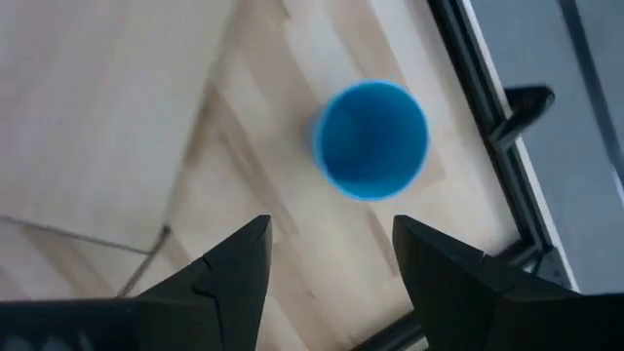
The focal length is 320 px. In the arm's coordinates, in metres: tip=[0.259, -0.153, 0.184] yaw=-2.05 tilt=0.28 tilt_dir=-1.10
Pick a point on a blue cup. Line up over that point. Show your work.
Blue cup: at (369, 132)
Going straight down, the gripper lands at: (288, 167)
Error right in the image ≈ 0.073 m
Error up in the image ≈ 0.033 m
Image right, in the arm's axes = (cos(yaw), sin(yaw)) = (cos(-2.05), sin(-2.05)) = (-0.461, -0.887)
Image up, in the arm's axes = (-sin(yaw), cos(yaw)) = (0.887, -0.461)
Move = error right · image right + error up · image up = 0.073 · (-0.461, -0.887) + 0.033 · (0.887, -0.461) = (-0.004, -0.080) m
Target = tip + move = (0.259, -0.153) + (-0.004, -0.080) = (0.255, -0.233) m
Distance to move = √((-0.004)² + (-0.080)²) = 0.080 m
Lined up before the move (within 0.02 m)? 0.080 ≥ 0.02, so no
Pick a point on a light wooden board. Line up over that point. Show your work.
Light wooden board: at (107, 59)
Going straight down, the gripper lands at: (288, 167)
Error right in the image ≈ -0.131 m
Error up in the image ≈ 0.083 m
Image right, in the arm's axes = (cos(yaw), sin(yaw)) = (cos(-2.05), sin(-2.05)) = (-0.461, -0.887)
Image up, in the arm's axes = (-sin(yaw), cos(yaw)) = (0.887, -0.461)
Move = error right · image right + error up · image up = -0.131 · (-0.461, -0.887) + 0.083 · (0.887, -0.461) = (0.134, 0.078) m
Target = tip + move = (0.259, -0.153) + (0.134, 0.078) = (0.393, -0.075) m
Distance to move = √(0.134² + 0.078²) = 0.155 m
Lined up before the move (within 0.02 m)? 0.155 ≥ 0.02, so no
